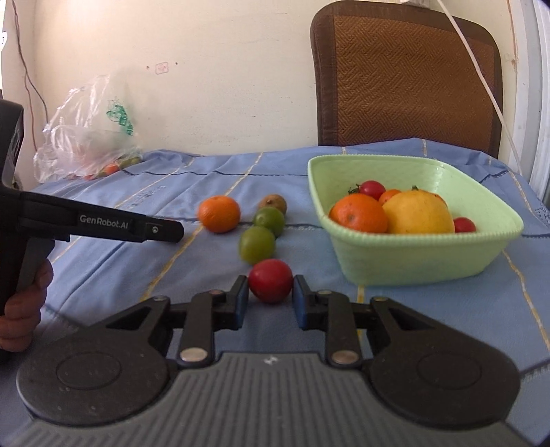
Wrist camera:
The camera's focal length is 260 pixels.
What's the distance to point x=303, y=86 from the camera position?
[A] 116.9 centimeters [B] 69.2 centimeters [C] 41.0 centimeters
C
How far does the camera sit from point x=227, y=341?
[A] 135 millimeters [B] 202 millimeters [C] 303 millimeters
A
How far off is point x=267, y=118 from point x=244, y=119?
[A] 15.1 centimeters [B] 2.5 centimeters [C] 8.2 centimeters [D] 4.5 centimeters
D
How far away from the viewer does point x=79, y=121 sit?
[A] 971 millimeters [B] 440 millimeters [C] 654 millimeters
B
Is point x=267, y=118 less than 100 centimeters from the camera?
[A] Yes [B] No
A
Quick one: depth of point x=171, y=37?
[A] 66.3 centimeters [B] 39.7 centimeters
B
